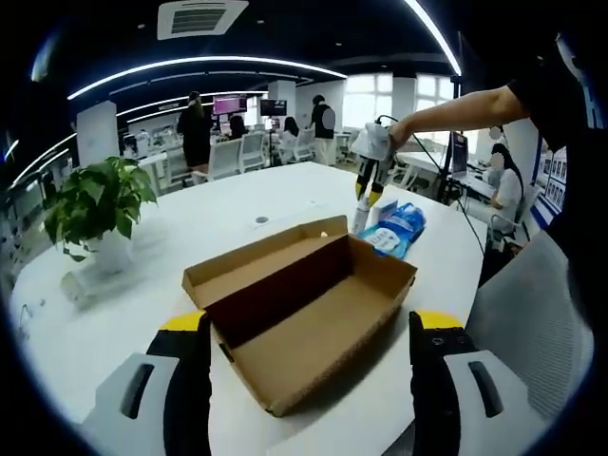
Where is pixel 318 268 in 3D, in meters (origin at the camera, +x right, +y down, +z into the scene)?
(0.014, 0.075, 0.348)

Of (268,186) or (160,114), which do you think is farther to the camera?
(160,114)

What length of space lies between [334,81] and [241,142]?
4.927 meters

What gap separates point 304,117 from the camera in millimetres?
6267

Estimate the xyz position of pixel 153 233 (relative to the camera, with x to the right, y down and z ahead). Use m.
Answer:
(-0.528, 0.026, 0.521)

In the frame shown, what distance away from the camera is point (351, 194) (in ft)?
2.690

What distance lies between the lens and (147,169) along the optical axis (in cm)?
208.2

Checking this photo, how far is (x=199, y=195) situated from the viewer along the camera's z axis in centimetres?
81.2

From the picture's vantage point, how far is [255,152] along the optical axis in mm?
2774

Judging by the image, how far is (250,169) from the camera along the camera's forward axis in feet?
9.081

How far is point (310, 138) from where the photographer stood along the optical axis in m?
3.266

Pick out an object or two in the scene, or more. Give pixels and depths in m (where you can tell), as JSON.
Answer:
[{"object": "potted plant", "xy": [95, 213]}, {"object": "brown cardboard shoe box", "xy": [304, 300], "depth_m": 0.339}]

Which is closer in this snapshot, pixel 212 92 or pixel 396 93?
pixel 396 93

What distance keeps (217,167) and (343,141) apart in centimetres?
351.3

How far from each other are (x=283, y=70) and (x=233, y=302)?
6.429m

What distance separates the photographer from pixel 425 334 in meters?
0.075

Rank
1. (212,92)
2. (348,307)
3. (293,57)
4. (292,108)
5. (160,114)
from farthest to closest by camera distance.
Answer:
(292,108) → (212,92) → (160,114) → (293,57) → (348,307)

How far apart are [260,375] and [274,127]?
13.961 feet
